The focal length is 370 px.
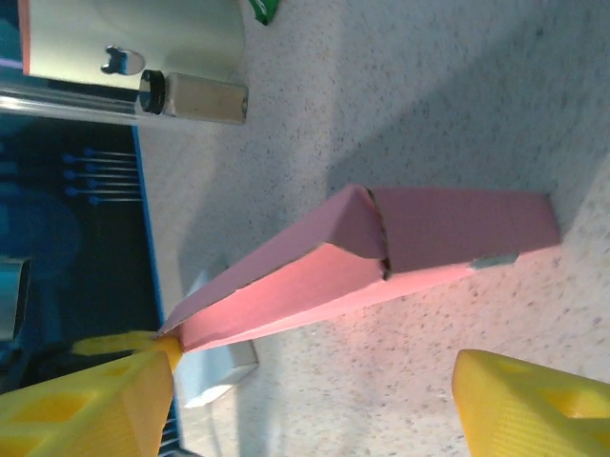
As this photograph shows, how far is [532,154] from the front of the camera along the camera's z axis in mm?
192

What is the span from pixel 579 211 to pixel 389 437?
0.205 meters

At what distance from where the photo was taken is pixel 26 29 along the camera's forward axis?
324 millimetres

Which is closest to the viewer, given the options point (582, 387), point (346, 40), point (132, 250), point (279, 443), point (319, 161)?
point (582, 387)

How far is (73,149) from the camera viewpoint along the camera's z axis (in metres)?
0.778

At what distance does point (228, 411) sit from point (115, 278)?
1.320 ft

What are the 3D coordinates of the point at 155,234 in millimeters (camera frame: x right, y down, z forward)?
(-297, 5, 733)

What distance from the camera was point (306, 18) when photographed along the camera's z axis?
0.332 meters

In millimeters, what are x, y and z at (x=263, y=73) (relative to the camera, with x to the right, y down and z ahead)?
(-45, -167, 391)

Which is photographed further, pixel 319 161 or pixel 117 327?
pixel 117 327

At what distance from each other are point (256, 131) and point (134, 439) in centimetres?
36.5

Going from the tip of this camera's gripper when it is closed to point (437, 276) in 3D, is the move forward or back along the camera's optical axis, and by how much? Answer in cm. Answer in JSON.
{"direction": "forward", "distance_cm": 5.1}

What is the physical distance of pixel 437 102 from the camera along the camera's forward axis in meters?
0.233

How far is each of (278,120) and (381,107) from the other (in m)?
0.136

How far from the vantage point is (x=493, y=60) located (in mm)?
205

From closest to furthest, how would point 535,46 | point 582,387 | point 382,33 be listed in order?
point 582,387, point 535,46, point 382,33

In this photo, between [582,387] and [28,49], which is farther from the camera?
[28,49]

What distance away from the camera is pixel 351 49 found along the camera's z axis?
0.952ft

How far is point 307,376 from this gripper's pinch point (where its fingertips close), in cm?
28.4

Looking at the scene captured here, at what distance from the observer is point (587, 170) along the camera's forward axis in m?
0.173

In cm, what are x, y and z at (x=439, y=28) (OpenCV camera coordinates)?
(8.3, -12.7, 22.9)

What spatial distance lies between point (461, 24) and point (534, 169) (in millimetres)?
98

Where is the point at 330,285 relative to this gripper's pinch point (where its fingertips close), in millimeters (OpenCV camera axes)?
(6, -18, 26)

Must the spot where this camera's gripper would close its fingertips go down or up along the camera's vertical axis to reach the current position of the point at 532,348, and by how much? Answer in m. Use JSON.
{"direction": "down", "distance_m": 0.027}

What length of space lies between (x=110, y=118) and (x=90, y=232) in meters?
0.264

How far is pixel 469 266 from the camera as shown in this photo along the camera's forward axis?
134 mm
